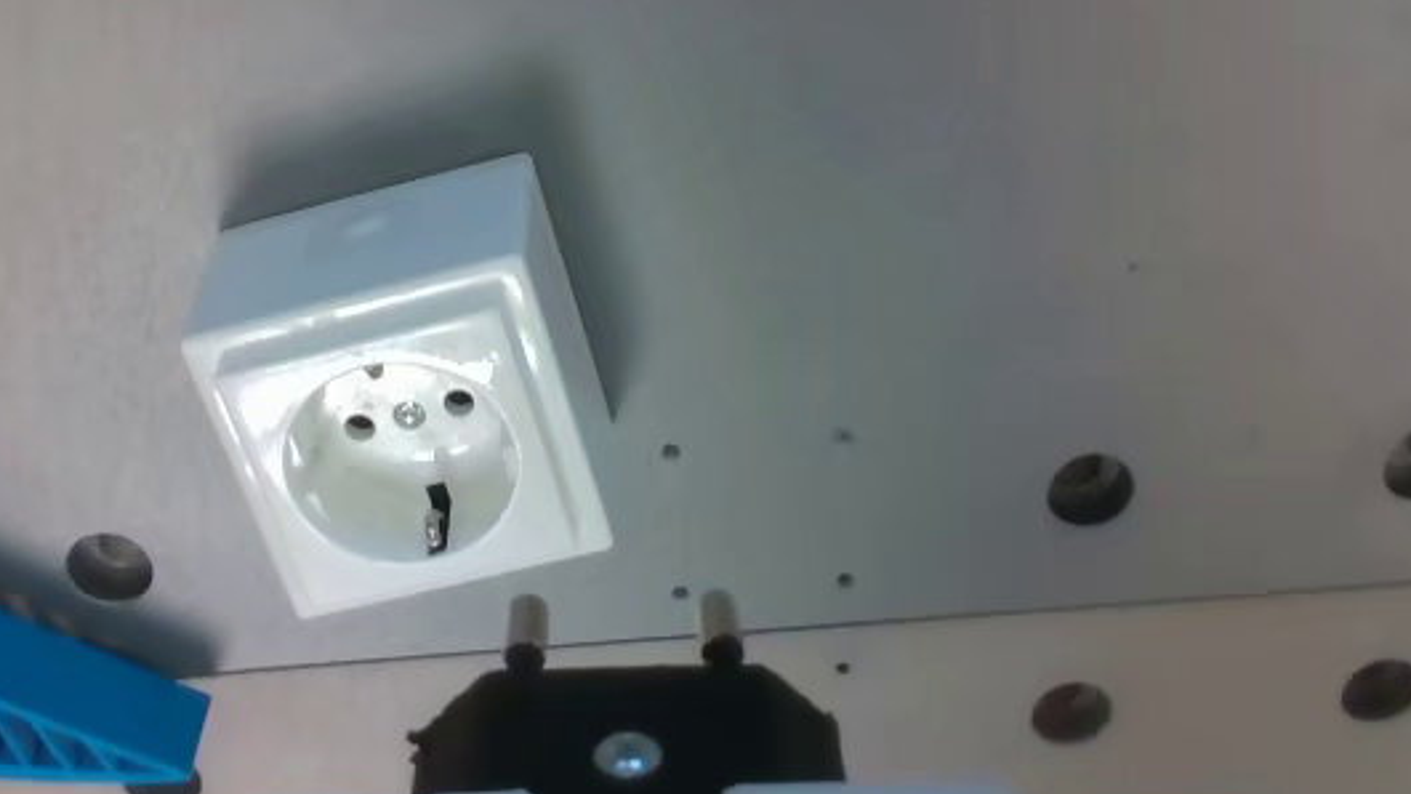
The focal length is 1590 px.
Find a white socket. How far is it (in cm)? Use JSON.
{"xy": [387, 353], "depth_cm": 26.9}
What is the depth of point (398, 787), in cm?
38.0
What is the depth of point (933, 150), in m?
0.30
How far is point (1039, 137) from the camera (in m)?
0.30
